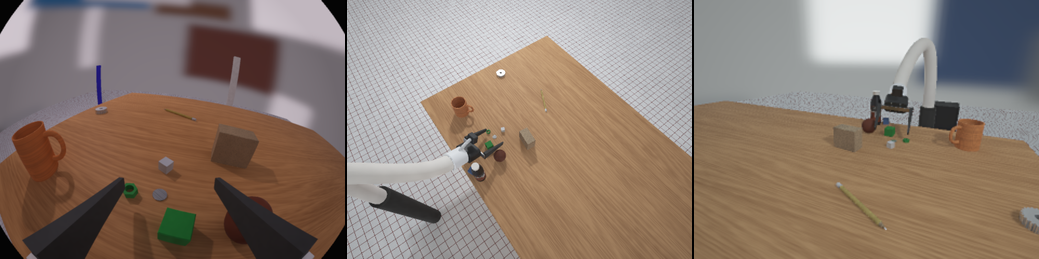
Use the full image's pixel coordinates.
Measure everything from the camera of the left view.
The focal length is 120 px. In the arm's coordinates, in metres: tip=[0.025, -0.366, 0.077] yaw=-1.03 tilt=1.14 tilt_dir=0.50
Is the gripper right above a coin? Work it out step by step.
Coin: at (159, 195)
Going straight down, the gripper lands at: (167, 200)
Gap right in the image ≈ -0.011 m
Gap up in the image ≈ 0.007 m
Image right, in the arm's axes = (cos(yaw), sin(yaw)) = (cos(-1.03), sin(-1.03)) = (0.515, -0.857)
Image up, in the arm's axes = (-sin(yaw), cos(yaw)) = (0.857, 0.515)
Move = gap right · image right + gap up · image up = -0.011 · (0.515, -0.857) + 0.007 · (0.857, 0.515) = (0.000, 0.013) m
New position = tip + move = (0.025, -0.366) + (0.000, 0.013) = (0.025, -0.353) m
Length of the move = √(0.000² + 0.013²) = 0.013 m
Lined up (within 0.02 m)? 0.013 < 0.02, so yes
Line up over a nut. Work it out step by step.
Nut: at (131, 187)
Going straight down, the gripper lands at: (167, 200)
Gap right in the image ≈ -0.051 m
Gap up in the image ≈ 0.013 m
Image right, in the arm's axes = (cos(yaw), sin(yaw)) = (cos(-1.03), sin(-1.03)) = (0.515, -0.857)
Image up, in the arm's axes = (-sin(yaw), cos(yaw)) = (0.857, 0.515)
Move = gap right · image right + gap up · image up = -0.051 · (0.515, -0.857) + 0.013 · (0.857, 0.515) = (-0.015, 0.050) m
New position = tip + move = (0.025, -0.366) + (-0.015, 0.050) = (0.010, -0.316) m
Length of the move = √((-0.015)² + 0.050²) = 0.052 m
Lined up before moving (within 0.02 m)? 0.052 ≥ 0.02, so no
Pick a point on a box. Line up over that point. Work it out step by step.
Box: at (234, 146)
Going straight down, the gripper lands at: (167, 200)
Gap right in the image ≈ 0.114 m
Gap up in the image ≈ 0.074 m
Image right, in the arm's axes = (cos(yaw), sin(yaw)) = (cos(-1.03), sin(-1.03)) = (0.515, -0.857)
Image up, in the arm's axes = (-sin(yaw), cos(yaw)) = (0.857, 0.515)
Move = gap right · image right + gap up · image up = 0.114 · (0.515, -0.857) + 0.074 · (0.857, 0.515) = (0.122, -0.060) m
New position = tip + move = (0.025, -0.366) + (0.122, -0.060) = (0.147, -0.426) m
Length of the move = √(0.122² + (-0.060)²) = 0.136 m
Lined up before moving (within 0.02 m)? 0.136 ≥ 0.02, so no
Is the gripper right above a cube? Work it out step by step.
Cube: at (166, 165)
Going straight down, the gripper lands at: (167, 200)
Gap right in the image ≈ -0.004 m
Gap up in the image ≈ 0.052 m
Image right, in the arm's axes = (cos(yaw), sin(yaw)) = (cos(-1.03), sin(-1.03)) = (0.515, -0.857)
Image up, in the arm's axes = (-sin(yaw), cos(yaw)) = (0.857, 0.515)
Move = gap right · image right + gap up · image up = -0.004 · (0.515, -0.857) + 0.052 · (0.857, 0.515) = (0.043, 0.030) m
New position = tip + move = (0.025, -0.366) + (0.043, 0.030) = (0.068, -0.336) m
Length of the move = √(0.043² + 0.030²) = 0.052 m
Lined up (within 0.02 m)? 0.052 ≥ 0.02, so no
